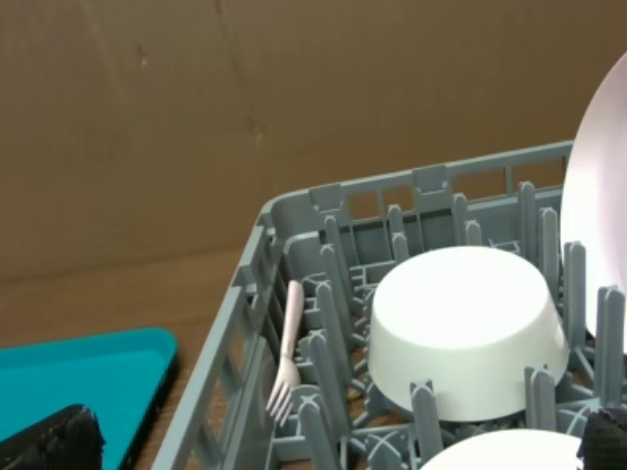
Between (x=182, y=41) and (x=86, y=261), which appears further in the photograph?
(x=86, y=261)

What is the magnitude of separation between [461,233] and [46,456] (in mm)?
410

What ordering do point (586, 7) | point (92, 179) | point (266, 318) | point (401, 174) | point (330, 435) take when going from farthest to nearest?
point (92, 179), point (586, 7), point (401, 174), point (266, 318), point (330, 435)

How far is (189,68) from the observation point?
0.576m

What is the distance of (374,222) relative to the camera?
0.479 m

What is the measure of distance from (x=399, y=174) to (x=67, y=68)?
1.304ft

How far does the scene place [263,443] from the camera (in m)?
0.309

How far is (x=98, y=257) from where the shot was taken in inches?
27.51

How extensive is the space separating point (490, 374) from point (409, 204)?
0.795ft

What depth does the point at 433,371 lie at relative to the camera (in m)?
0.263

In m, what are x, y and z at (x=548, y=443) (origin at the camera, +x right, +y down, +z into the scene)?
(0.087, 0.078, 0.183)

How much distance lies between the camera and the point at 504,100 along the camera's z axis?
0.555 meters

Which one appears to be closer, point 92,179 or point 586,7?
point 586,7

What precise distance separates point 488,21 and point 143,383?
48.1cm

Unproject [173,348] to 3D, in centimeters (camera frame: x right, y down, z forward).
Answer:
(-12.3, 10.1, 45.7)

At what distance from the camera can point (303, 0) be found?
1.750 ft

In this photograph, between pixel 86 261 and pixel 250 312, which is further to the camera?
pixel 86 261

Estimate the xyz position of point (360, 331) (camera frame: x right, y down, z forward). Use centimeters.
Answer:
(3.9, 8.0, 42.5)

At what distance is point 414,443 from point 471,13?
16.93 inches

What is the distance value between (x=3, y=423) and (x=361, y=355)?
0.301 meters

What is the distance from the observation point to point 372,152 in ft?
1.954

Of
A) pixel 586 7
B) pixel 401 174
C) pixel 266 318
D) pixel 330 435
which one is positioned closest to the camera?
pixel 330 435

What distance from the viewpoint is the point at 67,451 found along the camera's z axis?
86 millimetres
